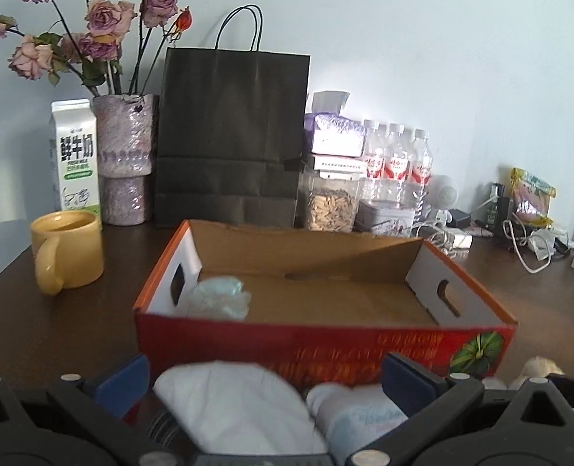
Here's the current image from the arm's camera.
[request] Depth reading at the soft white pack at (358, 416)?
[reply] about 201 mm
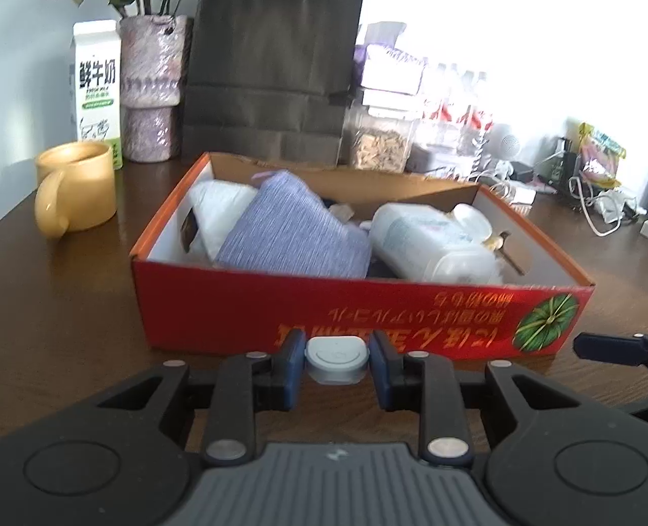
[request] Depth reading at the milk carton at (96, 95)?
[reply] about 438 mm
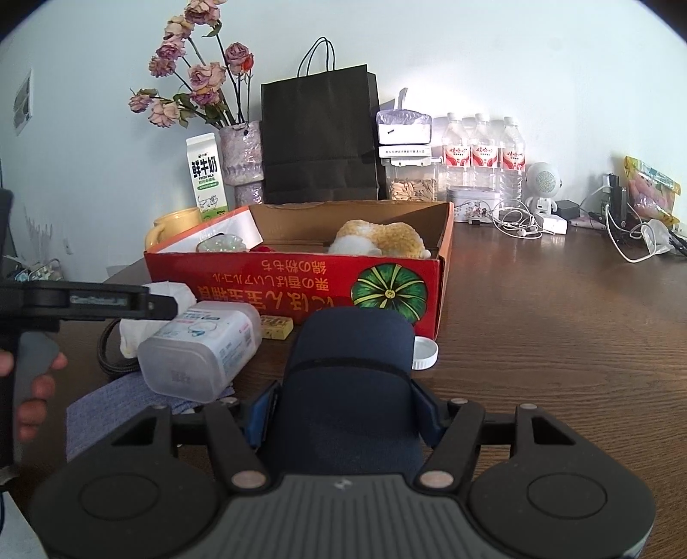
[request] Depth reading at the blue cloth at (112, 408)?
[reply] about 186 mm
